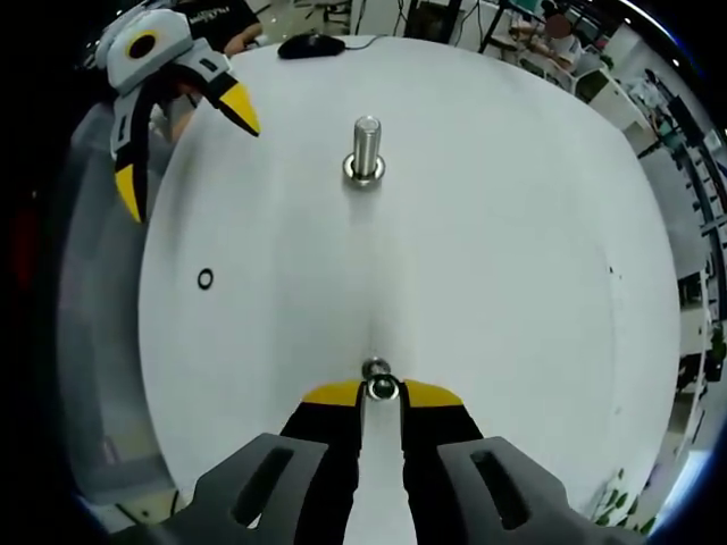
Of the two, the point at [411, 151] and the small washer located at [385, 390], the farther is the point at [411, 151].
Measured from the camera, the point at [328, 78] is 24 centimetres away.
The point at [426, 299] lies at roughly 18 centimetres from the camera.
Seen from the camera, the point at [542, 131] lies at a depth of 25 centimetres.
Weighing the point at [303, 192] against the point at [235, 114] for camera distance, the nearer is the point at [235, 114].
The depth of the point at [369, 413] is 16 centimetres.
